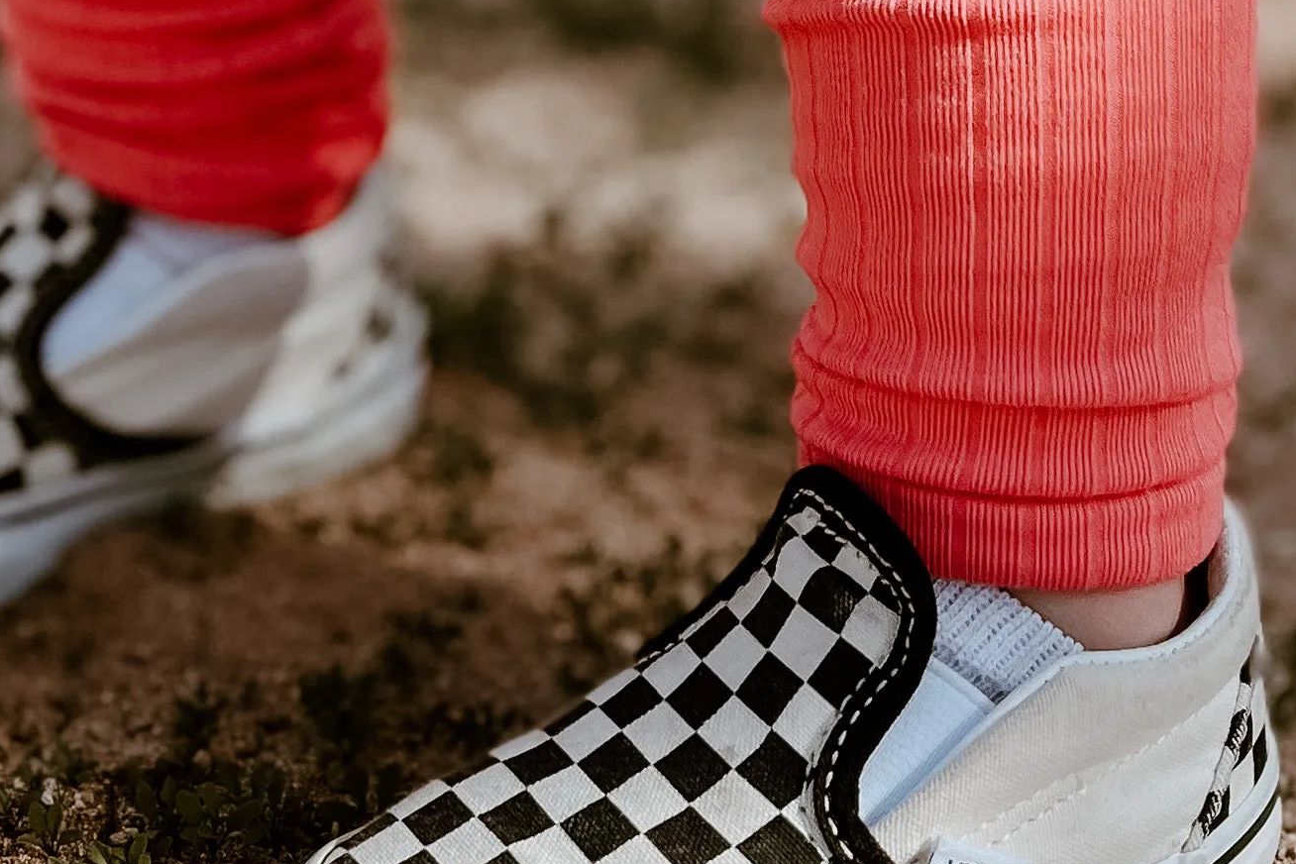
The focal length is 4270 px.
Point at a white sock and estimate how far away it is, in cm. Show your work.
Pixel: (135, 285)
Opposite edges: (42, 361), (261, 229)
Size in pixels = sqrt((261 - 42)^2 + (361 - 229)^2) = 256 px
Actual size ≈ 4.2 cm
Depth = focal length * actual size / size in pixels = 4270 * 4.2 / 256 = 70.1 cm
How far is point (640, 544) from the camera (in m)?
0.740
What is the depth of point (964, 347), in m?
0.561
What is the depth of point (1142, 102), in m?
0.552
